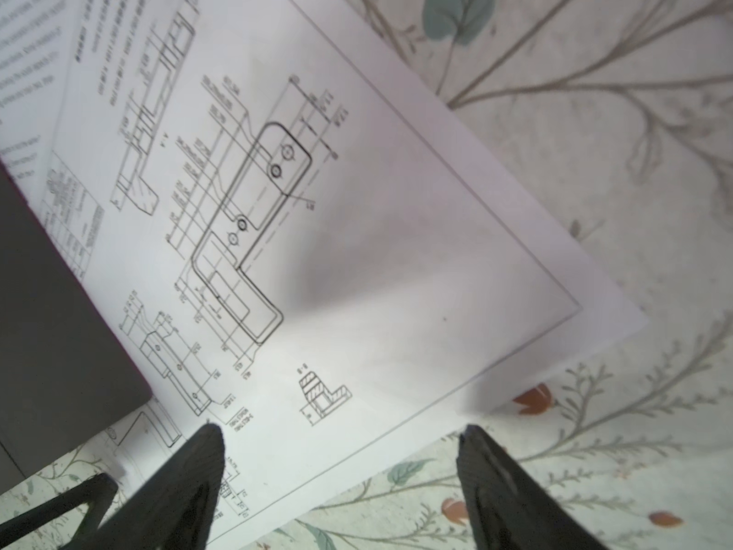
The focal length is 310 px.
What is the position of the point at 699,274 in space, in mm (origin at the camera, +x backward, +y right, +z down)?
(-80, 79, 0)

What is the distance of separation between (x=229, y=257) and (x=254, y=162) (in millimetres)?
38

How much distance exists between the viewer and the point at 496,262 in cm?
9.2

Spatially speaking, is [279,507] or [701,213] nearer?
[701,213]

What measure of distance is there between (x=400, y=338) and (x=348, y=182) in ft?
0.171

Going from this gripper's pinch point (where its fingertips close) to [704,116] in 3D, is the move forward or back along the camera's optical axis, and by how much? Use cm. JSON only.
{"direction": "back", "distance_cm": 2.4}

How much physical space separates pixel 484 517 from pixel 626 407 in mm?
50

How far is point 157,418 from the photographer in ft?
0.561

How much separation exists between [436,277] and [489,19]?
6.3 centimetres

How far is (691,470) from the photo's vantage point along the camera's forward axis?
94 millimetres

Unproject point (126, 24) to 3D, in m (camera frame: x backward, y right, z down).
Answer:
(-0.103, -0.088, -0.086)

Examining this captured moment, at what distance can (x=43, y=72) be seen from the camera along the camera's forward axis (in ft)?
0.398

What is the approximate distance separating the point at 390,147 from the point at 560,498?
0.120 m

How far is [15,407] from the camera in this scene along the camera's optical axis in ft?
0.746

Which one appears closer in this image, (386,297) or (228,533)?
(386,297)

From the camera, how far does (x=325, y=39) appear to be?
8.7 cm

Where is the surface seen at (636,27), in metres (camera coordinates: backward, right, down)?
(-0.070, 0.058, -0.050)

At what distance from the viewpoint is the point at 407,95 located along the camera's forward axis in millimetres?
86

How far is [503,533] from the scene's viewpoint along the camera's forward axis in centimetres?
8.1

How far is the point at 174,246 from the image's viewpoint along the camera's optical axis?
0.418 feet

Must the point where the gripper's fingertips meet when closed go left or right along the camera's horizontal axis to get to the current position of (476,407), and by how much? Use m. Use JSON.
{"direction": "right", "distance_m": 0.045}

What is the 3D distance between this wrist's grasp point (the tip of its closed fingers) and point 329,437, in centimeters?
4.2

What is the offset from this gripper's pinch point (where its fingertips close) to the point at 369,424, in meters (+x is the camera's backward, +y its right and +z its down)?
(-0.029, 0.009, 0.007)

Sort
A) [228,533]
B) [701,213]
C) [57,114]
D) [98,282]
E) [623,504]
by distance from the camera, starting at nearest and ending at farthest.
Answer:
[701,213] → [623,504] → [57,114] → [98,282] → [228,533]

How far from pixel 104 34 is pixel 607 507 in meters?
0.233

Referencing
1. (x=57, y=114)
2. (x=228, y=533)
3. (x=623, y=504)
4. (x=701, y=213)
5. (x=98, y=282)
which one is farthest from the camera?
(x=228, y=533)

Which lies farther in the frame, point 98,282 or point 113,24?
point 98,282
